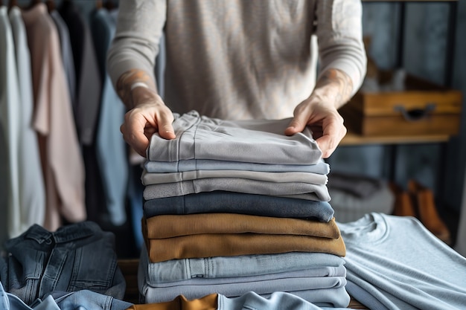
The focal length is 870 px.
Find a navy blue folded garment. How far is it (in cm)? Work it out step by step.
Pixel: (240, 205)
Edge pixels: (144, 202), (332, 208)
Size in the image = √((332 − 144)² + (208 − 202)²) = 188 px
True size ≈ 30.0 cm
Depth = focal length × true size ÷ size in the image = 870 × 30.0 ÷ 188 = 138.8 cm
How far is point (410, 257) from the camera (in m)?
1.561
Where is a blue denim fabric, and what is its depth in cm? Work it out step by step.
Pixel: (237, 265)
Edge pixels: (144, 270), (343, 261)
Size in the image = √((343 − 144)² + (270 − 261)²) = 199 px
True size ≈ 31.9 cm
Depth = focal length × true size ÷ size in the image = 870 × 31.9 ÷ 199 = 139.5 cm
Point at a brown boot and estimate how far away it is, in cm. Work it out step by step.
Pixel: (428, 210)
Edge pixels: (411, 180), (447, 244)
Size in the image = √((447 − 411)² + (244 − 180)²) = 73 px
True size ≈ 28.4 cm
Depth = focal length × true size ÷ size in the image = 870 × 28.4 ÷ 73 = 338.5 cm
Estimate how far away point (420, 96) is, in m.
3.226
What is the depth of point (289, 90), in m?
2.046
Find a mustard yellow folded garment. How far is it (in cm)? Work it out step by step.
Pixel: (236, 225)
Edge pixels: (145, 224), (337, 227)
Size in the image = √((337 − 145)² + (227 − 224)²) = 192 px
True size ≈ 30.5 cm
Depth = focal length × true size ÷ size in the image = 870 × 30.5 ÷ 192 = 138.2 cm
